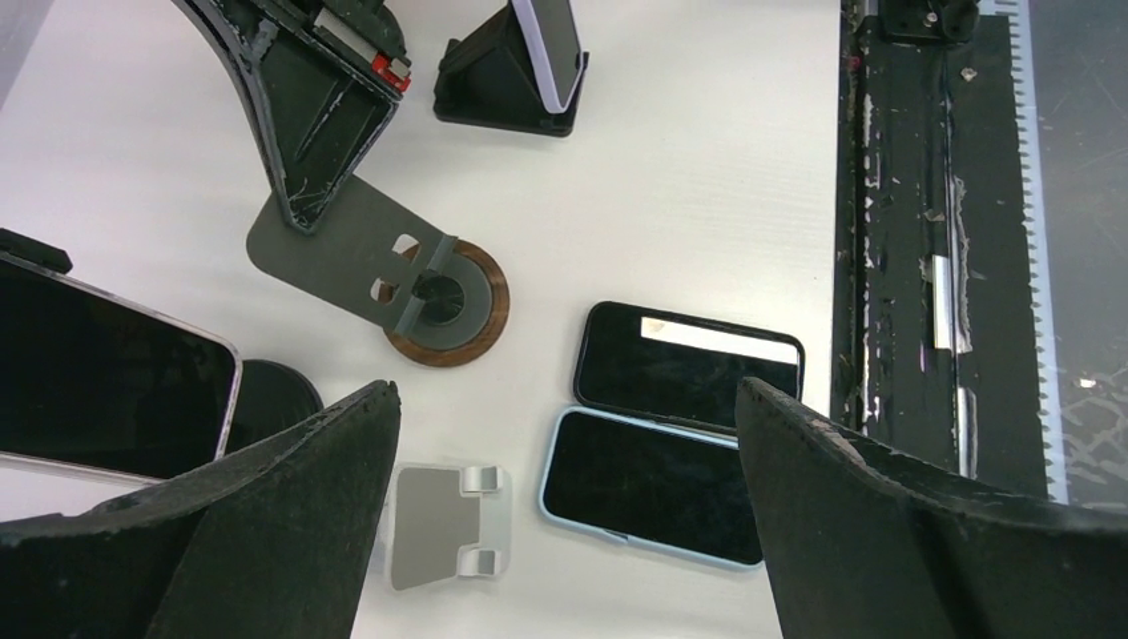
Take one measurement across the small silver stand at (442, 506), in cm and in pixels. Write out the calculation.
Real size ≈ 6.2 cm
Endpoints: (441, 580), (443, 466)
Size in the image = √((443 − 441)² + (580 − 466)²) = 114 px
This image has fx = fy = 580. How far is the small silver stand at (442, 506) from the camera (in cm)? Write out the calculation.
Depth = focal length × real size / size in the image = 580 × 6.2 / 114 = 31.5 cm
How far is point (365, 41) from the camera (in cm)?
26.1
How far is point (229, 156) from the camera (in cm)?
46.7
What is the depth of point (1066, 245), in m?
0.408
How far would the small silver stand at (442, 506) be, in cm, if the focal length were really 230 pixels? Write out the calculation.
Depth = focal length × real size / size in the image = 230 × 6.2 / 114 = 12.5 cm
